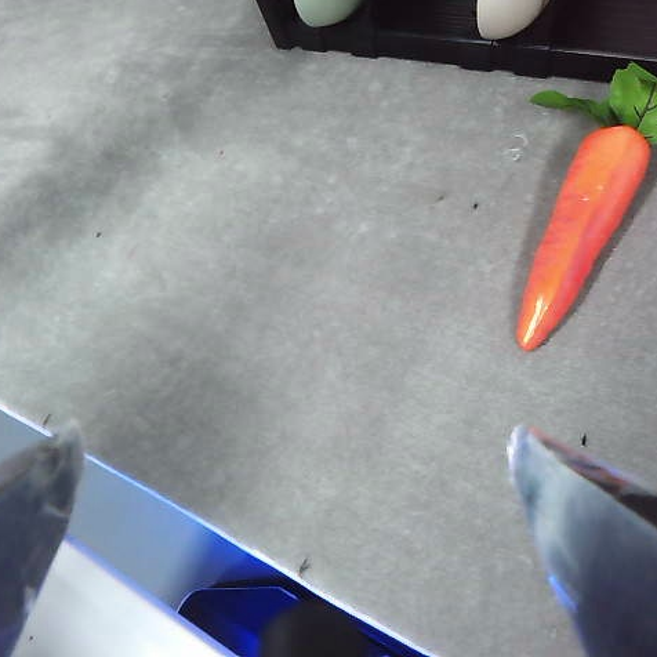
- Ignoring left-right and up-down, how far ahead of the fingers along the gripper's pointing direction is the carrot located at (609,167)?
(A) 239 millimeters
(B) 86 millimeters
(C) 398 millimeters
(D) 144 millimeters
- A
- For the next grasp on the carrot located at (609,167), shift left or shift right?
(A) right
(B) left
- A
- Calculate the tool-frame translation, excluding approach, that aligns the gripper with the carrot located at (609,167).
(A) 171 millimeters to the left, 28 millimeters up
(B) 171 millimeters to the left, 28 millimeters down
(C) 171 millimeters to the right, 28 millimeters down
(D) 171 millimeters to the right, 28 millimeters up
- D
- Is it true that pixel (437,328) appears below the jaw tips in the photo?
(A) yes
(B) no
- B
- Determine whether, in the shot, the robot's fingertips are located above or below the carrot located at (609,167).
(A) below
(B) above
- A
